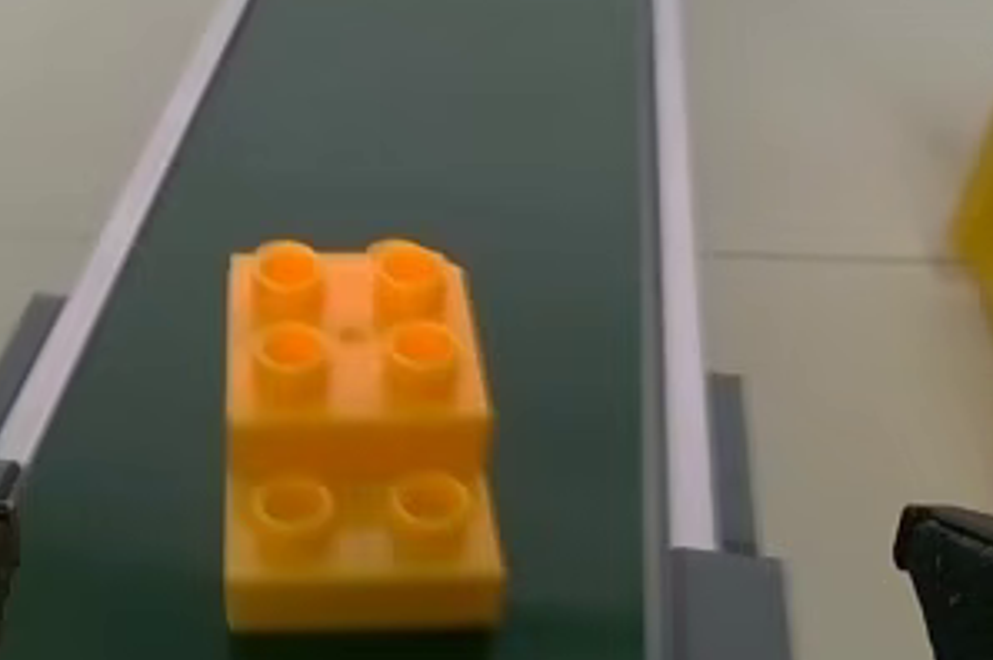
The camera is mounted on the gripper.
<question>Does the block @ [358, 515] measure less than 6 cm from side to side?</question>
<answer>yes</answer>
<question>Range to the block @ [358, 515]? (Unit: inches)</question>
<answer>6.0</answer>
